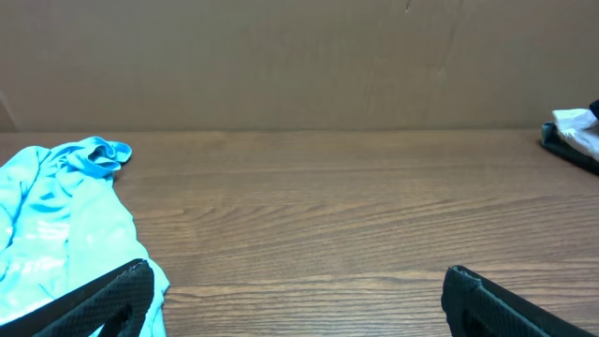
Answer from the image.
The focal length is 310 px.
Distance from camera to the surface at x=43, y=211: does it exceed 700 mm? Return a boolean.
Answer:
False
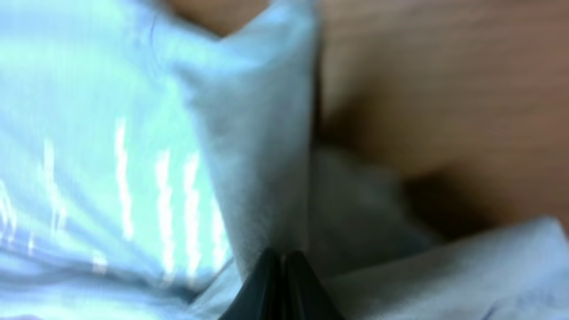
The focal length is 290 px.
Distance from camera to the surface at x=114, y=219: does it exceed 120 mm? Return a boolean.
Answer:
True
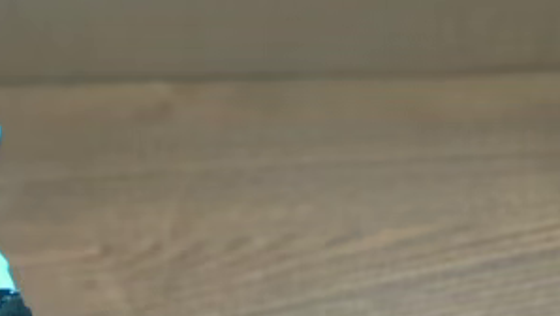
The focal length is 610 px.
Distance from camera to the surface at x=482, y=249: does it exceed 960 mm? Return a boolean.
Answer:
False
